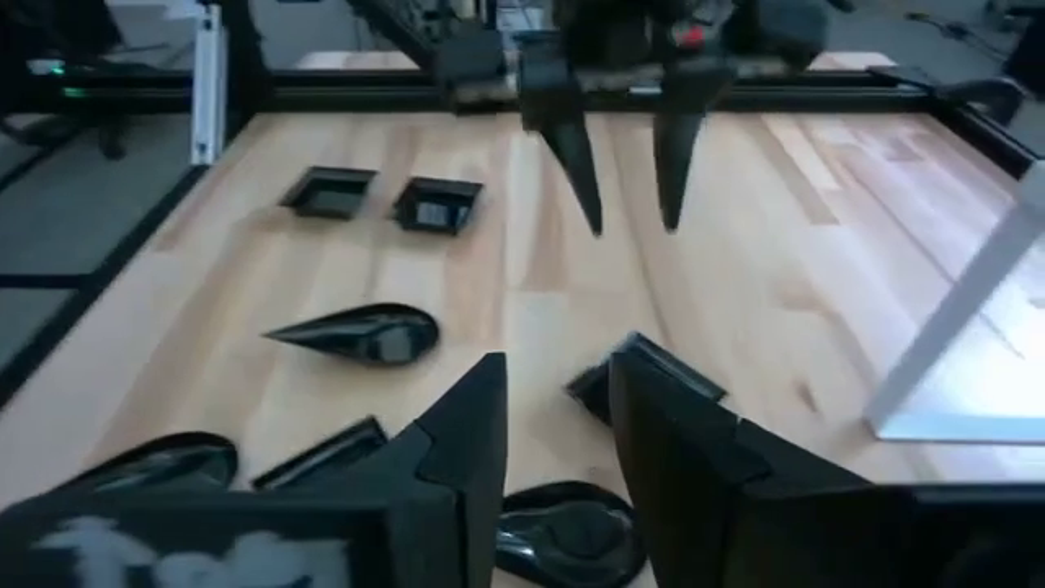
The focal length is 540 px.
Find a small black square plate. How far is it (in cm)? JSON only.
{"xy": [329, 193], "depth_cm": 43.6}
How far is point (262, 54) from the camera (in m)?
0.541
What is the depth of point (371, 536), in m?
0.036
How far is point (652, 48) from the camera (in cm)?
25.7
